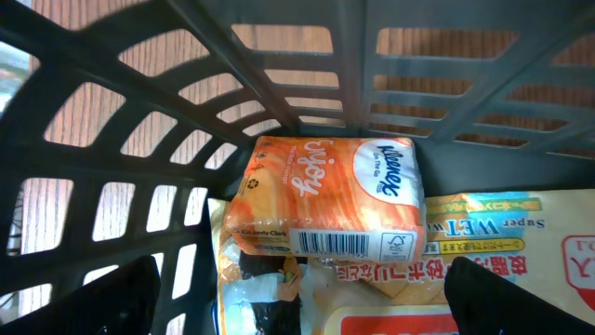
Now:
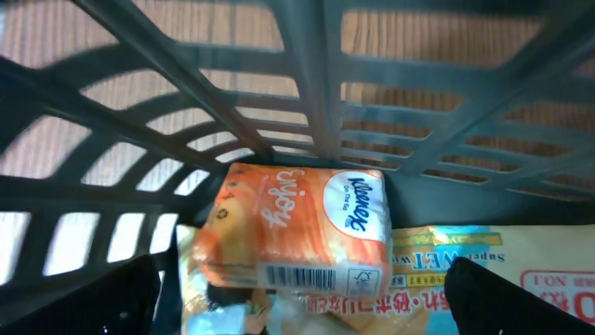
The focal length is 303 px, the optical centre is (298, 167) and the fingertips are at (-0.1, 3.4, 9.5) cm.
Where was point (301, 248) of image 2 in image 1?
[333, 214]
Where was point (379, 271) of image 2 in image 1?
[414, 234]
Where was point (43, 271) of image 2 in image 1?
[92, 235]
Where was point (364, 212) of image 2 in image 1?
[396, 178]
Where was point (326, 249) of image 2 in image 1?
[359, 215]
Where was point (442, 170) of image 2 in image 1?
[476, 134]
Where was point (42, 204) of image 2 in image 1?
[84, 173]
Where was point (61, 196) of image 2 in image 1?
[102, 166]
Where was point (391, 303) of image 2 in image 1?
[424, 270]
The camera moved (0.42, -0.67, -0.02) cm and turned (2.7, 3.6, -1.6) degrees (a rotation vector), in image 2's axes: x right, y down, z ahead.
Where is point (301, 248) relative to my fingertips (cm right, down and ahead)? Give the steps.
Same point in image 1: (333, 214)
Lens distortion: small
Corrected for the turn = (333, 214) rotated by (-2.7, -3.6, 1.6) degrees = (313, 229)
Disparity in y = 229 - 248 = -19 px
Pixels from centre = 229 - 167 = 62 px
Depth = (focal length * move down - pixels from centre * move ahead) / disparity = (303 * (-0.67) - 62 * (-0.02)) / (-19) = (-203.01 - (-1.24)) / (-19) = -201.77 / (-19) = 10.6 cm
Right of the camera = (x - centre x) * depth / focal length = (301 - 298) * 10.6 / 303 = 0.1 cm
Down from the camera = (y - centre y) * depth / focal length = (248 - 167) * 10.6 / 303 = 2.8 cm
Offset = (right, down, depth) - fingertips = (0.1, 2.8, 10.6) - (-0.1, 3.4, 9.5) = (0.2, -0.6, 1.1) cm
Between the fingers? maybe
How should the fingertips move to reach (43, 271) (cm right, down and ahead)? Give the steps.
Same point in image 1: (92, 235)
Lens distortion: small
Corrected for the turn = (92, 235) rotated by (-2.7, -3.6, 1.6) degrees = (58, 247)
Disparity in y = 247 - 271 = -24 px
Pixels from centre = 247 - 167 = 80 px
Depth = (focal length * move down - pixels from centre * move ahead) / disparity = (303 * (-0.67) - 80 * (-0.02)) / (-24) = (-203.01 - (-1.6)) / (-24) = -201.41 / (-24) = 8.4 cm
Right of the camera = (x - centre x) * depth / focal length = (43 - 298) * 8.4 / 303 = -7.1 cm
Down from the camera = (y - centre y) * depth / focal length = (271 - 167) * 8.4 / 303 = 2.9 cm
Offset = (right, down, depth) - fingertips = (-7.1, 2.9, 8.4) - (-0.1, 3.4, 9.5) = (-7.0, -0.5, -1.1) cm
Between the fingers? no
